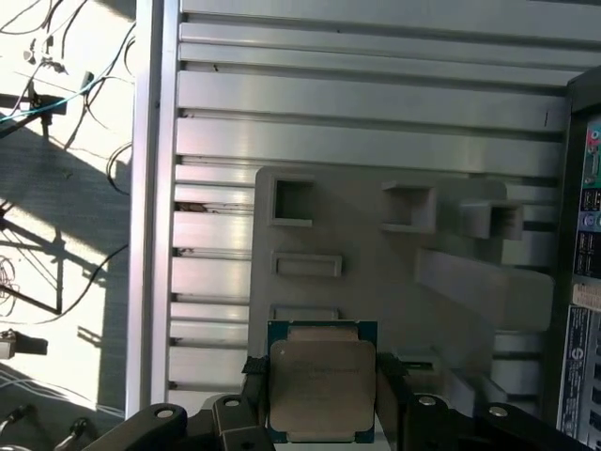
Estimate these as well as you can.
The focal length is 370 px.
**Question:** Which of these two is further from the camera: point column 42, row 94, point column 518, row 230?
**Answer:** point column 42, row 94

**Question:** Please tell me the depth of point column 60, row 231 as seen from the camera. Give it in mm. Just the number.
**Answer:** 1132

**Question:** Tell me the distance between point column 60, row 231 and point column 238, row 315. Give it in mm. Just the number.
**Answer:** 1060

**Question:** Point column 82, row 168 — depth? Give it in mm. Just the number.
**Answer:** 1121

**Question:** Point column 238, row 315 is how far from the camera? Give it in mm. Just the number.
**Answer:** 325

